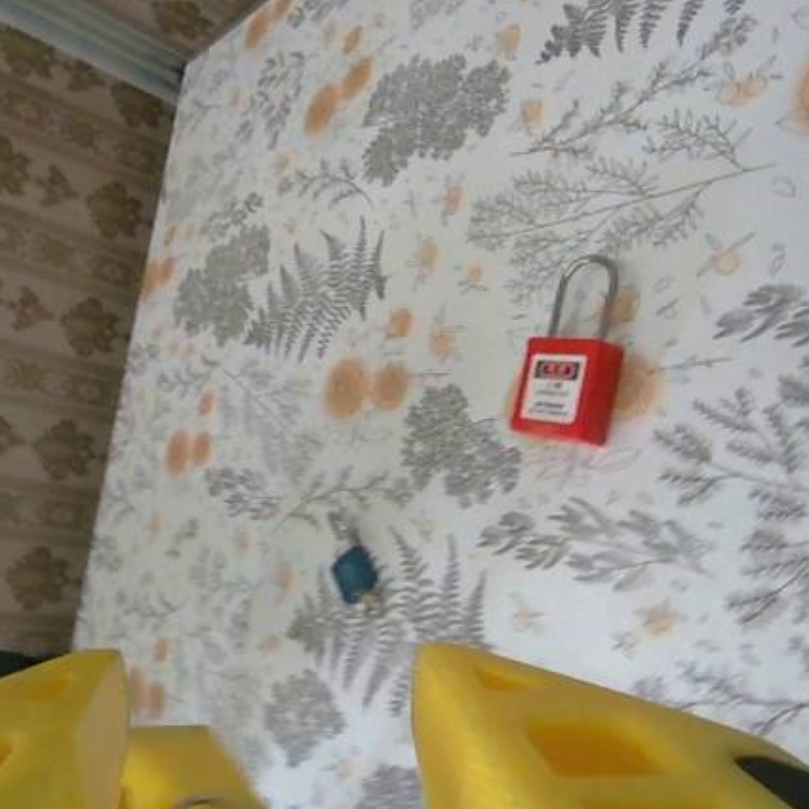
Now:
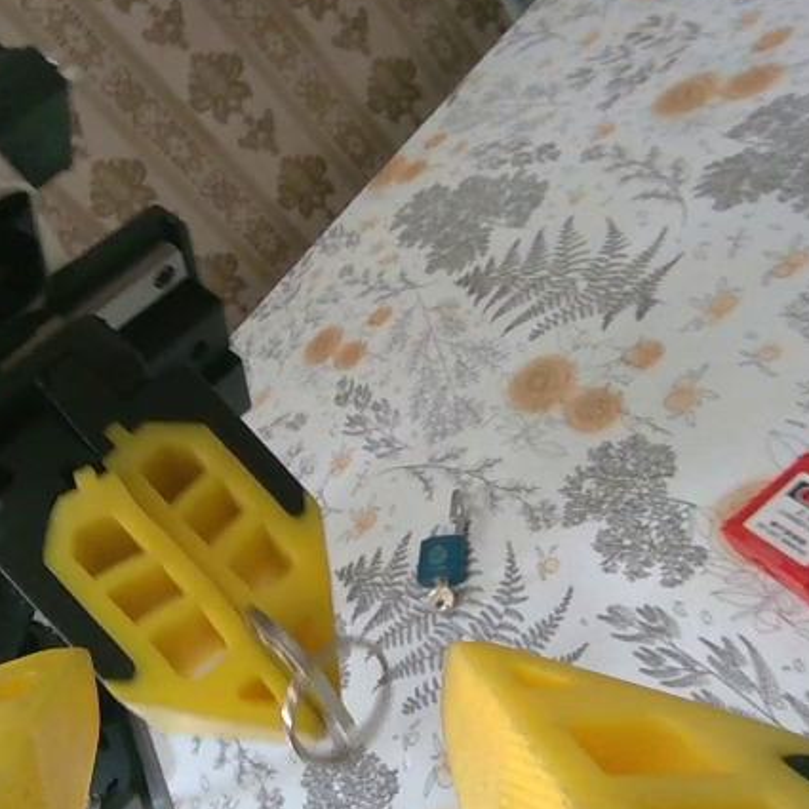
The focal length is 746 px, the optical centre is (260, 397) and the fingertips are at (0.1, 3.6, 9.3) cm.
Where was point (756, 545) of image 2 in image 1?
[537, 426]
